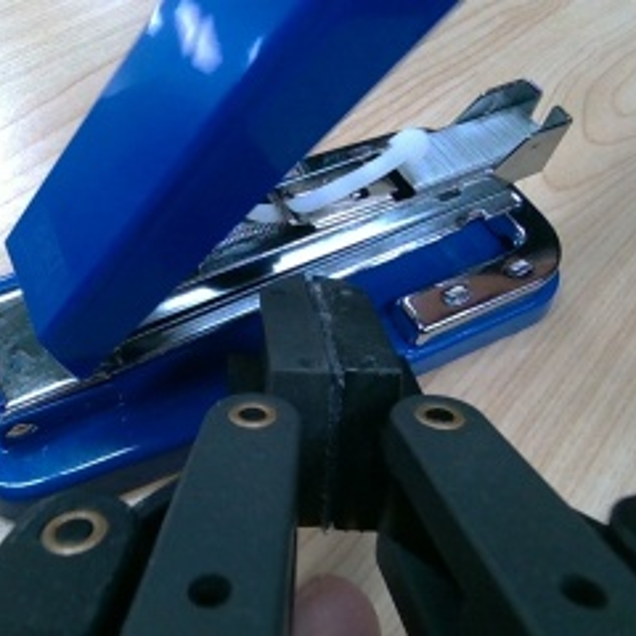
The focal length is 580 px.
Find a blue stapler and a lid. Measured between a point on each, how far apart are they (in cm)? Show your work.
Blue stapler: pixel (184, 210), depth: about 7.0 cm
Lid: pixel (242, 75), depth: about 6.4 cm
Difference across the image: about 1.6 cm
Depth difference = 7.0 - 6.4 = 0.6 cm
Straight-line distance = sqrt(difference across the image^2 + depth difference^2) = sqrt(1.6^2 + 0.6^2) = 1.7 cm
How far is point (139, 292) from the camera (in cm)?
8.0
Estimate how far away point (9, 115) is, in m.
0.17
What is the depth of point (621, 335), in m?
0.14
